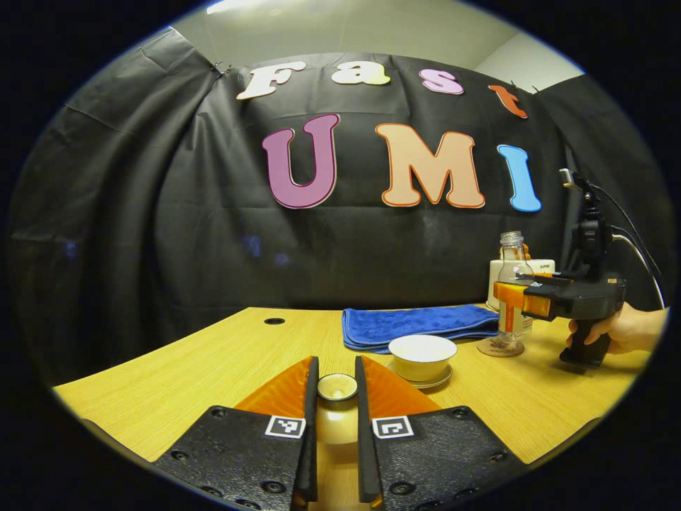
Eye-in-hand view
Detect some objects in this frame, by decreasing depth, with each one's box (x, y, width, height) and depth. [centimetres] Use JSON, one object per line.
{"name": "purple letter U", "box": [262, 114, 78, 95], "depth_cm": 62.7}
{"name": "orange letter M", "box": [376, 123, 109, 85], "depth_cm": 58.4}
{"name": "blue letter I", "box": [497, 145, 44, 67], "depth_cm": 56.8}
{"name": "blue towel", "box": [342, 304, 157, 50], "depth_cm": 39.3}

